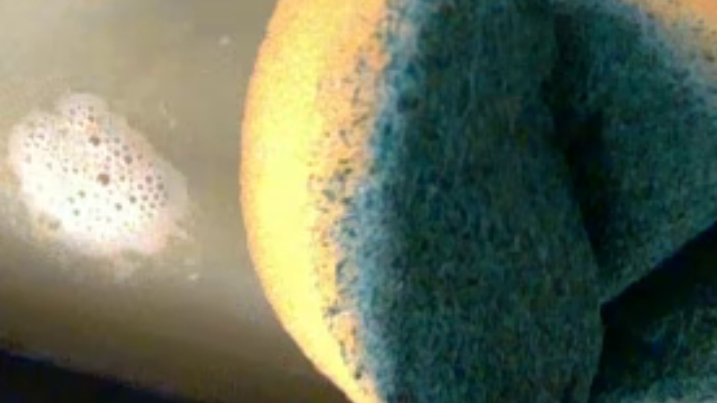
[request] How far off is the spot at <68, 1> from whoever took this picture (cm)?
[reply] 16.6 centimetres
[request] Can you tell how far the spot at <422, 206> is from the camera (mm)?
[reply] 72 millimetres
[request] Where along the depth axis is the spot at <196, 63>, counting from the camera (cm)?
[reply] 16.7 centimetres
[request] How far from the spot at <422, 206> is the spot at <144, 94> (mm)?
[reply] 109 millimetres
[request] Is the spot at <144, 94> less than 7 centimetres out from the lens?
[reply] no
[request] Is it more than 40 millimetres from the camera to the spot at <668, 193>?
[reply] yes
